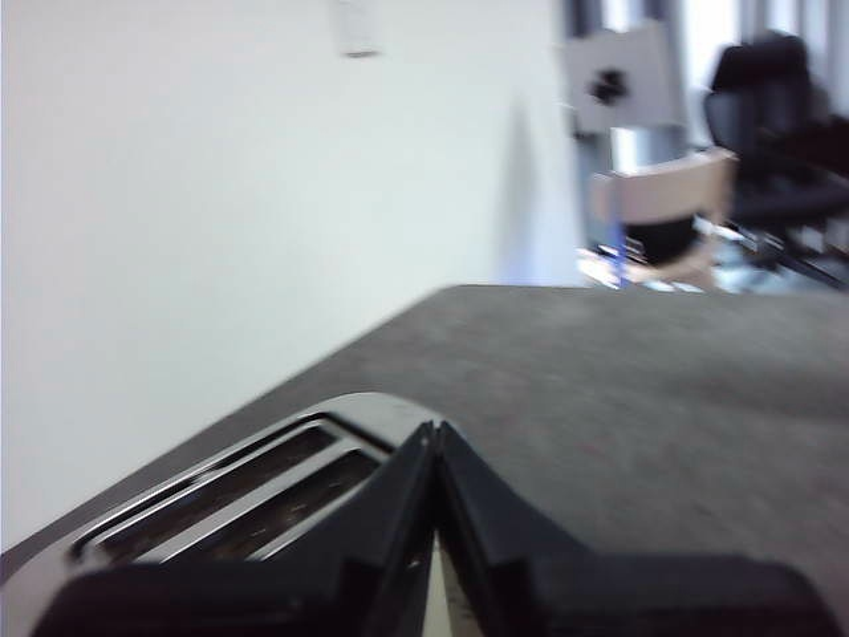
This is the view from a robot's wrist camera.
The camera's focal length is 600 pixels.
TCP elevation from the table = 299 millimeters.
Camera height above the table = 370 millimeters.
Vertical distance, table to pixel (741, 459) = 0 millimeters.
